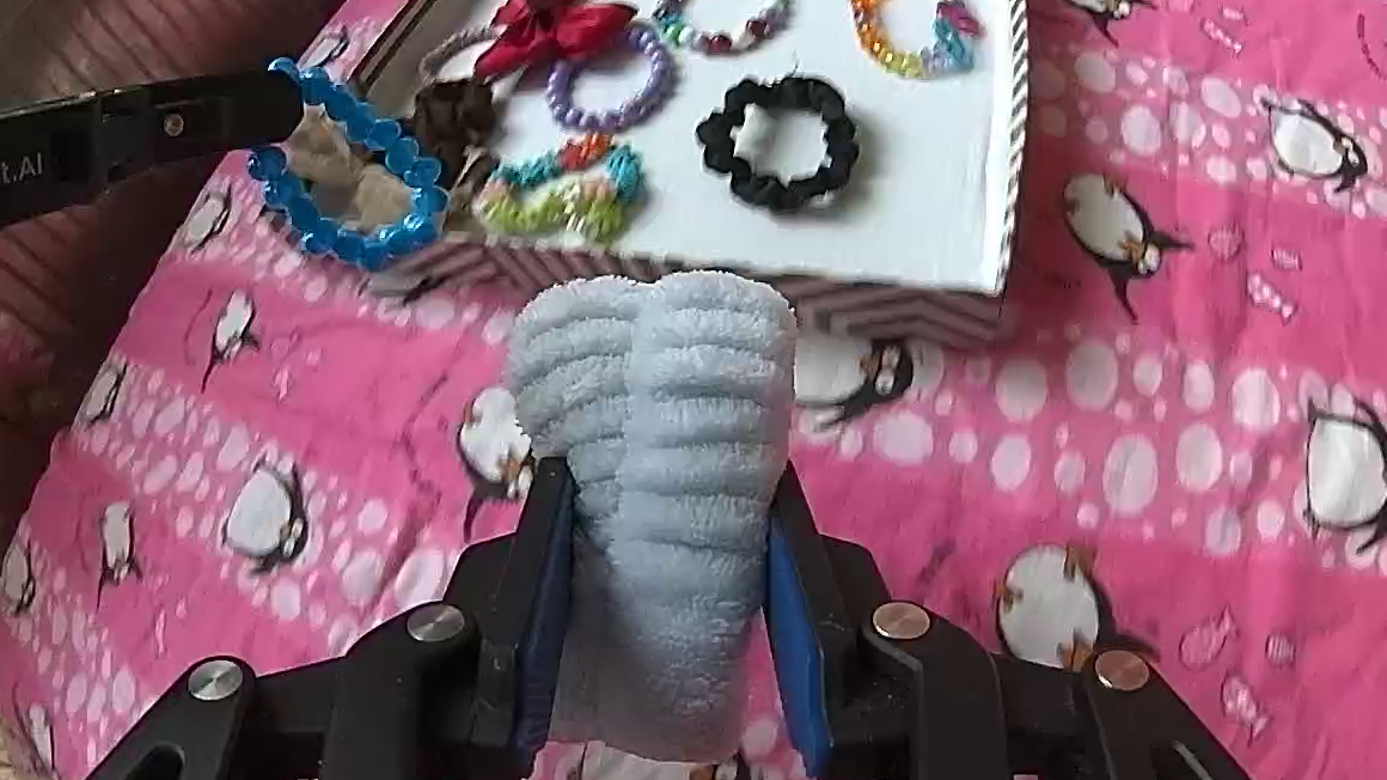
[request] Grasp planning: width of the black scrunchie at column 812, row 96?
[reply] 5.6 centimeters
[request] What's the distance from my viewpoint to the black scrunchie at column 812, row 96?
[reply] 28.1 centimeters
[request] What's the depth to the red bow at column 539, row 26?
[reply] 36.0 centimeters
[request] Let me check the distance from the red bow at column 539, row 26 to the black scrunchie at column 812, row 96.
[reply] 15.7 centimeters
